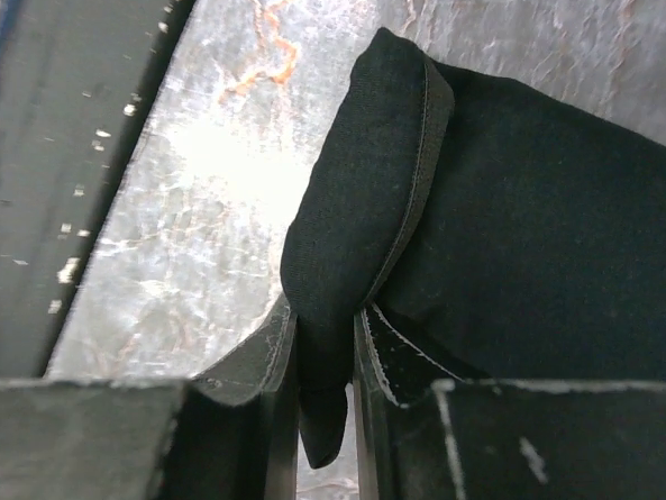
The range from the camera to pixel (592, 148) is 0.13 meters.
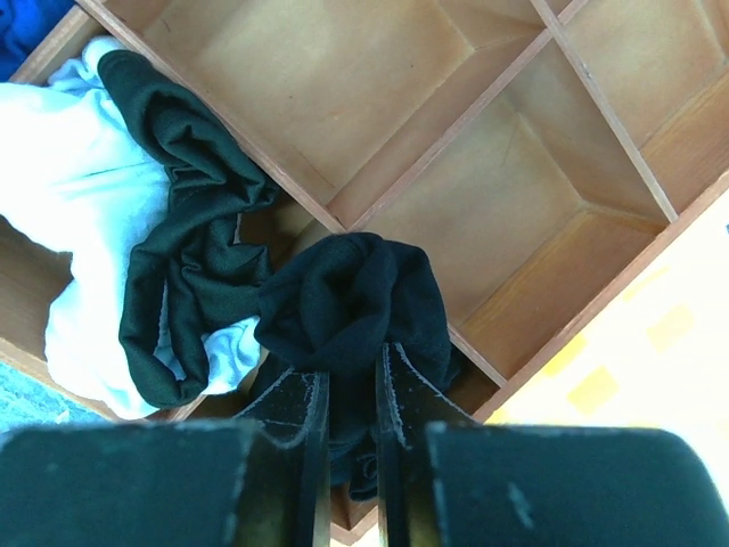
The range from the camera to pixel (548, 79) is 0.14 meters.
